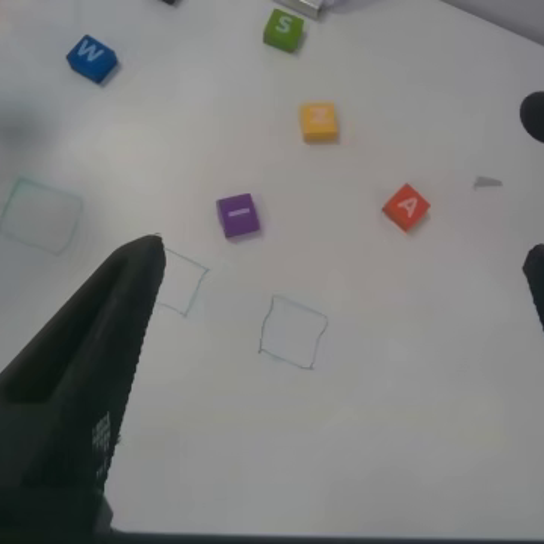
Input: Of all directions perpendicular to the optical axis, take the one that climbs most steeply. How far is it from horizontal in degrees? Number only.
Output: 14
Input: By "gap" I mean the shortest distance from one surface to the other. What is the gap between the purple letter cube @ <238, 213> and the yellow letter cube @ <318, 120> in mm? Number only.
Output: 77
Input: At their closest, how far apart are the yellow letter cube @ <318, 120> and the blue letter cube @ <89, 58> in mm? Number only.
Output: 167
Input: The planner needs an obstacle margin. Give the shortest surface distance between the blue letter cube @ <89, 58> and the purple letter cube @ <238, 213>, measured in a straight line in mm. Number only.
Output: 153
